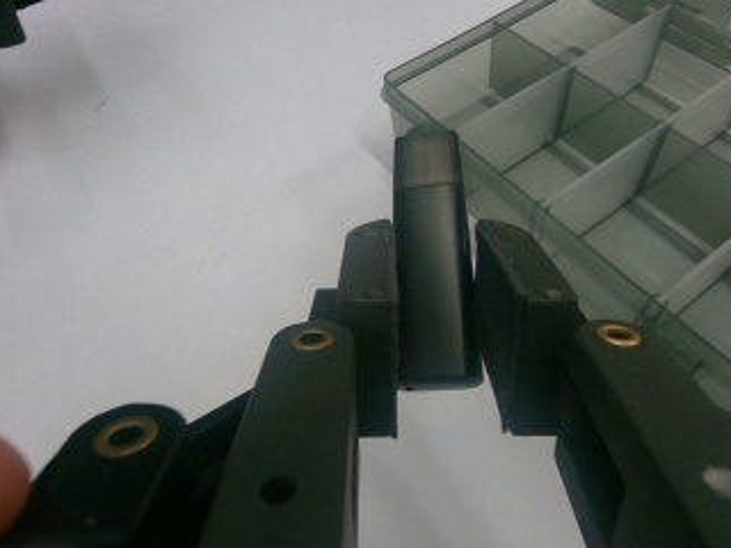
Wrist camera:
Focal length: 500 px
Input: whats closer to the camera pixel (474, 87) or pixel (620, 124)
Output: pixel (620, 124)
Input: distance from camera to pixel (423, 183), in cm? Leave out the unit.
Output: 12.4
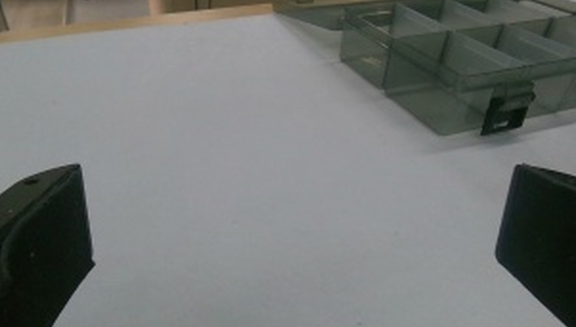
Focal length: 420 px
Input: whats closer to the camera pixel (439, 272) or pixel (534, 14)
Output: pixel (439, 272)
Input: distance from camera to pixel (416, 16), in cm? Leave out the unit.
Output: 33.1
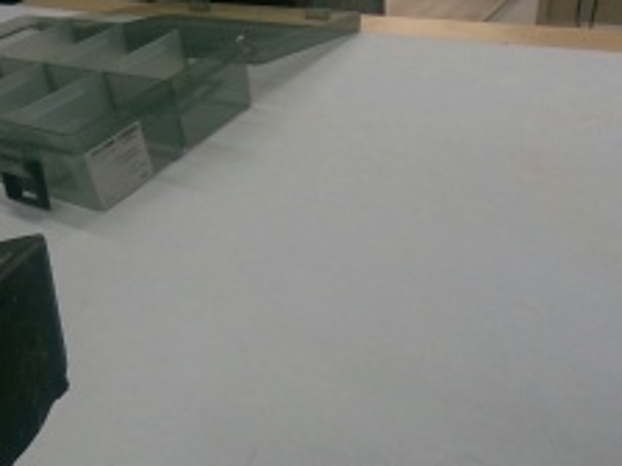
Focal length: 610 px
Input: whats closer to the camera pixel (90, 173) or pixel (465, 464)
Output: pixel (465, 464)
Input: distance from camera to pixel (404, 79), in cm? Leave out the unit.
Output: 37.4
